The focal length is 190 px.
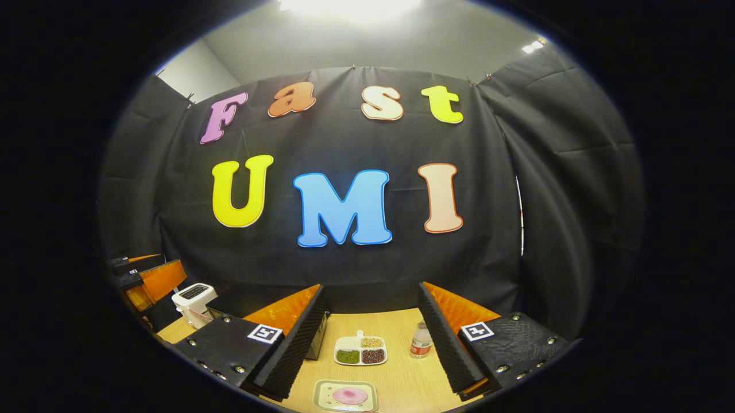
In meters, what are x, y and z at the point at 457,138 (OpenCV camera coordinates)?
(0.379, -0.352, 0.667)

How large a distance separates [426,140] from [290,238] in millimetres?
679

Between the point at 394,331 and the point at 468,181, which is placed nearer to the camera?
the point at 394,331

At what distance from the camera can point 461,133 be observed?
26.32 inches

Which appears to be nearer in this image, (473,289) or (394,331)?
(394,331)

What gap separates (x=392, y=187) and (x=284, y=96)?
0.693m

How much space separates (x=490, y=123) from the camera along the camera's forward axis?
64.6cm

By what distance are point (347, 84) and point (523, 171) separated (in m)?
0.906

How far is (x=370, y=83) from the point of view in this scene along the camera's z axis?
0.664 metres

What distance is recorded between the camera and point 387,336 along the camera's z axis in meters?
0.493

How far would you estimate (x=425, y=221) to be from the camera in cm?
65.6

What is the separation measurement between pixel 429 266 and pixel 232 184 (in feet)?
2.878

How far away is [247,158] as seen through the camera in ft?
2.004

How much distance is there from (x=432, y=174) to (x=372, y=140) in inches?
10.48

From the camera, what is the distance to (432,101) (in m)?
0.669

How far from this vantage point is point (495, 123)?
644 mm

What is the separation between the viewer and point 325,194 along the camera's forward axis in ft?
2.068

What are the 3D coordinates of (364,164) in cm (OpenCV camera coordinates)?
(-1.6, -18.8, 64.4)

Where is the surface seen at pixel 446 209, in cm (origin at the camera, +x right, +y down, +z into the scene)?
(29.5, -0.6, 65.7)

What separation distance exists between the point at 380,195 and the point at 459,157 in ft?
1.255

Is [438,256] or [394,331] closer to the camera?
[394,331]
